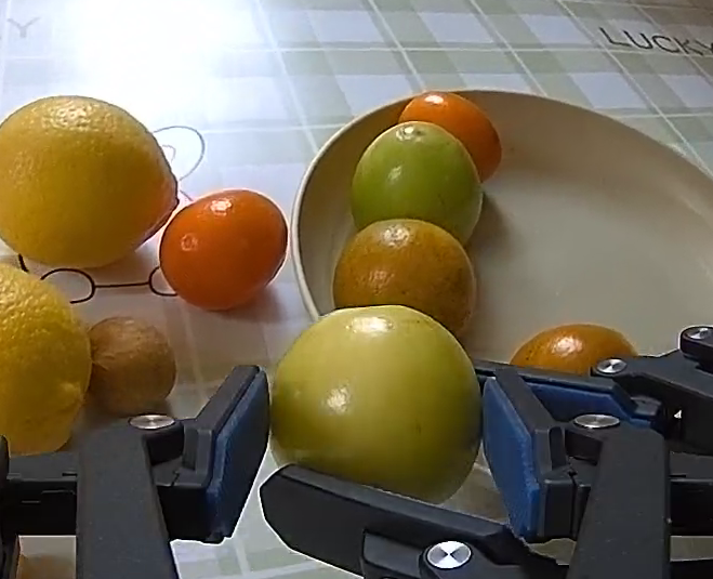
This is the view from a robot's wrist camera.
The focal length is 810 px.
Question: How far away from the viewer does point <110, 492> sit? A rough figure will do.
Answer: 9 centimetres.

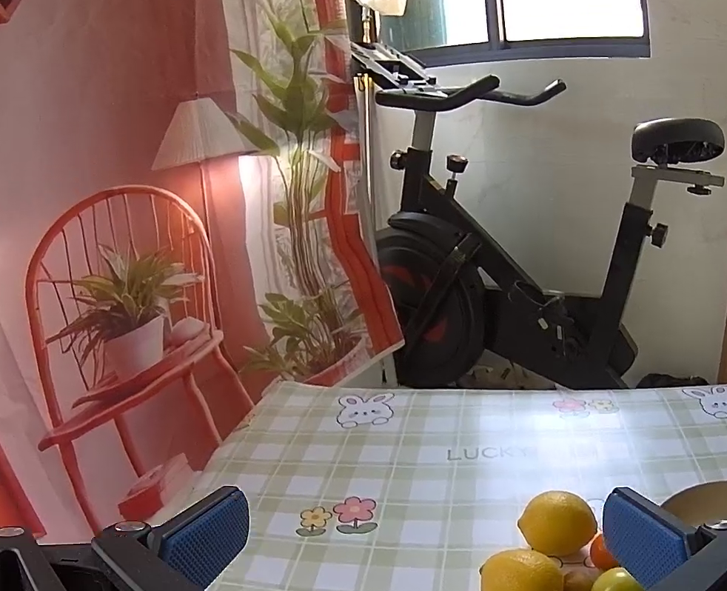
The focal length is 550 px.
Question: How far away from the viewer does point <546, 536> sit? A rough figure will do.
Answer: 40 centimetres.

